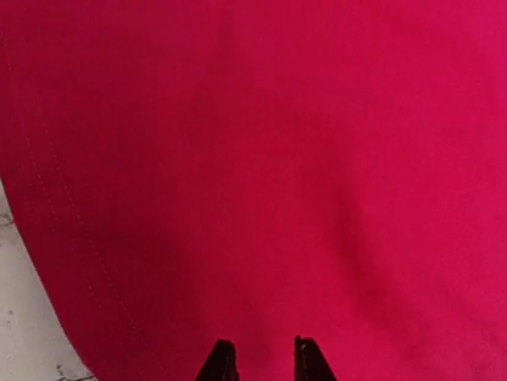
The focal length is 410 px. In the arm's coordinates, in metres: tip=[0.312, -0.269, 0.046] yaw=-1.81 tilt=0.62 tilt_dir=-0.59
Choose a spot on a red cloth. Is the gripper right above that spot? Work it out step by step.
Red cloth: pixel (312, 88)
Spot straight below the gripper: (240, 319)
Gap right in the picture: about 0.027 m
Gap up in the picture: about 0.079 m
Picture right, in the arm's axes = (cos(yaw), sin(yaw)) = (cos(-1.81), sin(-1.81)) = (-0.237, -0.972)
Picture up, in the arm's axes = (-sin(yaw), cos(yaw)) = (0.972, -0.237)
Move = gap right * picture right + gap up * picture up = 0.027 * (-0.237, -0.972) + 0.079 * (0.972, -0.237) = (0.070, -0.045) m
Goal = tip + move = (0.312, -0.269) + (0.070, -0.045) = (0.382, -0.314) m
Length of the move = sqrt(0.070^2 + (-0.045)^2) = 0.083 m
Lined up (within 0.02 m)? 0.083 >= 0.02, so no
